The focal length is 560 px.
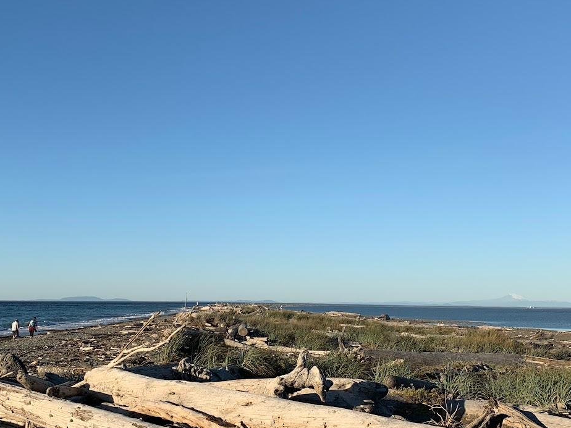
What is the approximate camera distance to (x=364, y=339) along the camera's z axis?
20.1m

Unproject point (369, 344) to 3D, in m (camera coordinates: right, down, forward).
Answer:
(2.72, 4.37, 19.16)

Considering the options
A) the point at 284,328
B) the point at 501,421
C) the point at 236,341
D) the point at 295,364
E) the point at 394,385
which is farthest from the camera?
the point at 284,328

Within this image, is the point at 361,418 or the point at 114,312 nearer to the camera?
the point at 361,418

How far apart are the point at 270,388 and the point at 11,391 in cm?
354

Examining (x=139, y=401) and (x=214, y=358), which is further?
(x=214, y=358)

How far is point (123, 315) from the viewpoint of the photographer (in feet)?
192

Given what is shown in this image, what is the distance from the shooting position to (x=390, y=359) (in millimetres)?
14781

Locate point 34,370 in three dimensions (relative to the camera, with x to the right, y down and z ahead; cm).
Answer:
(-526, 333, 1125)

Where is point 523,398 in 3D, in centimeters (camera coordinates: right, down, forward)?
(343, 273, 876)

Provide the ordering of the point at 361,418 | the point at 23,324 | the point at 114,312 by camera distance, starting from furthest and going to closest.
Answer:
1. the point at 114,312
2. the point at 23,324
3. the point at 361,418

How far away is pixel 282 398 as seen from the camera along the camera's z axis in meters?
6.60

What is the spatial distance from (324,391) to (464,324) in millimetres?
36610

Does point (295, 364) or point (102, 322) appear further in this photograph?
point (102, 322)

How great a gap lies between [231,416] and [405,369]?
6.48m

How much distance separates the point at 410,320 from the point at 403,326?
10422 millimetres

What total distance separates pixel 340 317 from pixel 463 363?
20074 millimetres

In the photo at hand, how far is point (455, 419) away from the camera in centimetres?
752

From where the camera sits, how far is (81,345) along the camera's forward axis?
20.0m

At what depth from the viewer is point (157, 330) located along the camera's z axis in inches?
993

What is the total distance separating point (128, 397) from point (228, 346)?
266 inches

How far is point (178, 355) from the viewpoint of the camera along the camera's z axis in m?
13.0

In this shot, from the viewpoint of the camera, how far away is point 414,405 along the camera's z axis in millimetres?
8323
